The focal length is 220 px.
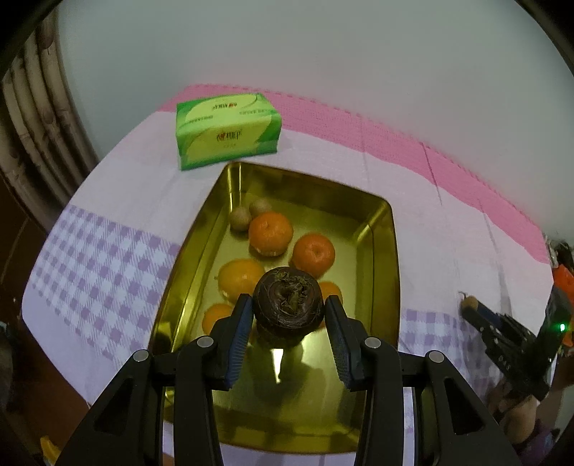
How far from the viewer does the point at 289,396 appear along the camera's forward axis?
0.510 feet

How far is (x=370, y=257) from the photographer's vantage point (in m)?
0.23

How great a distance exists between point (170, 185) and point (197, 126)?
0.267ft

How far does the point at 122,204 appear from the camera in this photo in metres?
0.22

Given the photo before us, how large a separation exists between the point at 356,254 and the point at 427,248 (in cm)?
11.8

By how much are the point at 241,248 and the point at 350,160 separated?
0.722 ft

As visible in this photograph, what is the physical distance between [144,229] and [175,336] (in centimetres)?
12.6

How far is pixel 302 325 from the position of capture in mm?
109

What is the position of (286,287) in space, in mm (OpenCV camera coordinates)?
(-1, 24, 115)

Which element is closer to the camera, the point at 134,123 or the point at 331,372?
the point at 331,372

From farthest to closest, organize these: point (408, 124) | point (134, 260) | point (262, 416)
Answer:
point (408, 124) > point (134, 260) > point (262, 416)

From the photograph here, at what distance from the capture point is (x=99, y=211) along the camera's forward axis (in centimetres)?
21.1

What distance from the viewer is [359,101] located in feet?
1.23

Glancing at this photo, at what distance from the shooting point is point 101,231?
0.20 meters

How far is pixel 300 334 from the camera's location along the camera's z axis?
11.1 cm

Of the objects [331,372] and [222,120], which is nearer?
[331,372]

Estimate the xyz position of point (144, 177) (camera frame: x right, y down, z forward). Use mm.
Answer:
(-195, -88, 247)

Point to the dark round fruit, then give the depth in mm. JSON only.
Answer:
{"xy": [287, 303], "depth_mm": 110}
